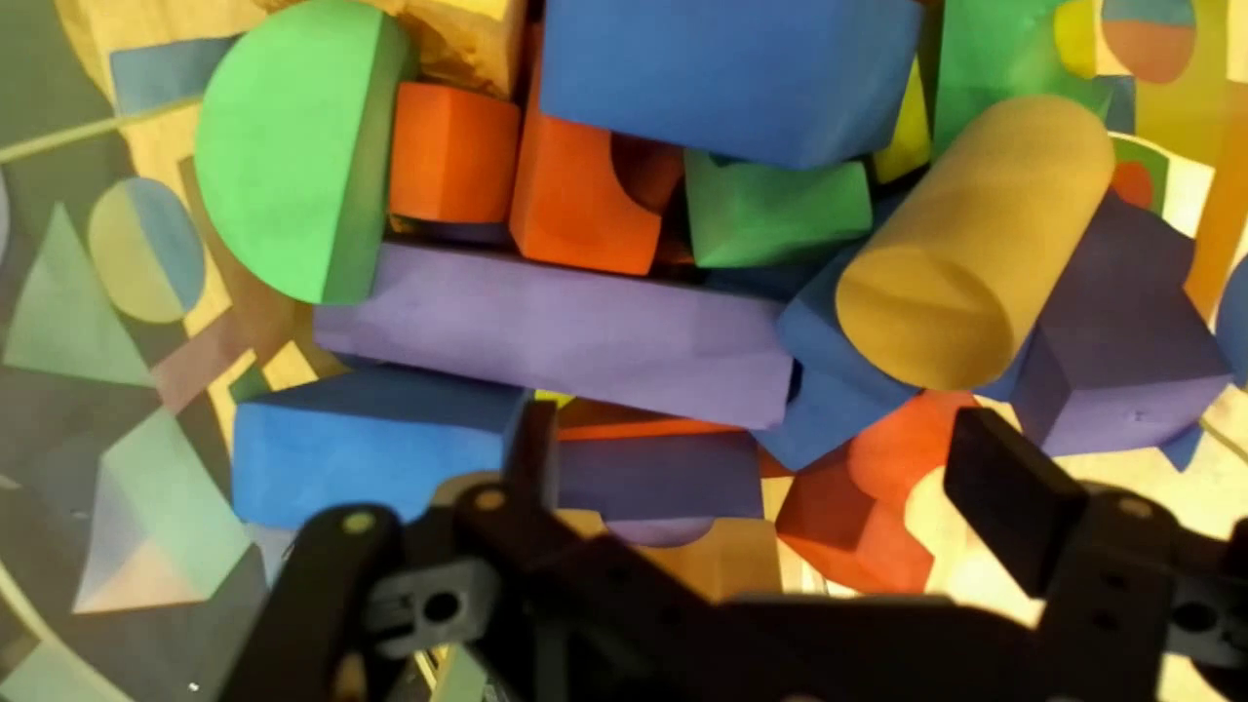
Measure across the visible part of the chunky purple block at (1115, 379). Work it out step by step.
Real span ≈ 6.6 cm
Edges: (1074, 454), (1193, 242)
Span in the image = sqrt((1193 - 1074)^2 + (454 - 242)^2) = 243 px
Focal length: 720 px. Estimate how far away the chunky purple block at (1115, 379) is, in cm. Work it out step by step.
Distance = focal length * real span / span in the image = 720 * 6.6 / 243 = 19.6 cm
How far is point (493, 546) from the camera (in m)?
0.10
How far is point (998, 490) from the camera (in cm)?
13.8
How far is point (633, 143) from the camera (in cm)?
21.2
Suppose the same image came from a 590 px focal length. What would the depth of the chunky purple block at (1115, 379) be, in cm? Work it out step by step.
Distance = focal length * real span / span in the image = 590 * 6.6 / 243 = 16.0 cm
